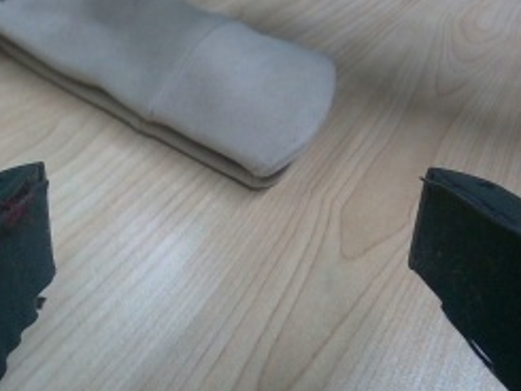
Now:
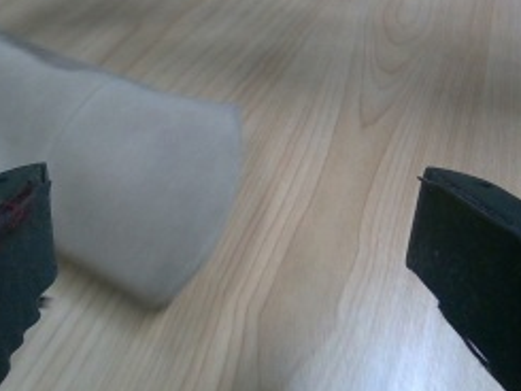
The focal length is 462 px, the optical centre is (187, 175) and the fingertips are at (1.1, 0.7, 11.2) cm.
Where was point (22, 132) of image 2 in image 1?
[161, 48]
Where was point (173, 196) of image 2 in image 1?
[278, 99]
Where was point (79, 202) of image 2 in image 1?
[205, 97]
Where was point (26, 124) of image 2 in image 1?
[164, 43]
